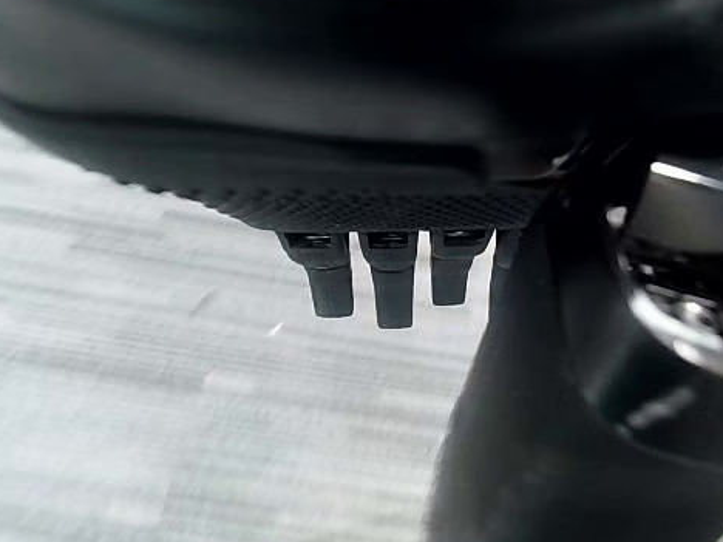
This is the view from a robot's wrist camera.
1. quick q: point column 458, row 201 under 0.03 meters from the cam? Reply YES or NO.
NO
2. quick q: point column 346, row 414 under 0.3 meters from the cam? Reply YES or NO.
NO
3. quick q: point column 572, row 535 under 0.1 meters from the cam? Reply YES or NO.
YES
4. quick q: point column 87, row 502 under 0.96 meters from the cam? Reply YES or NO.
YES
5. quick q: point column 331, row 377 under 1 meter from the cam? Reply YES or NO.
YES
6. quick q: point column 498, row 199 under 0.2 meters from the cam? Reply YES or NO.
YES
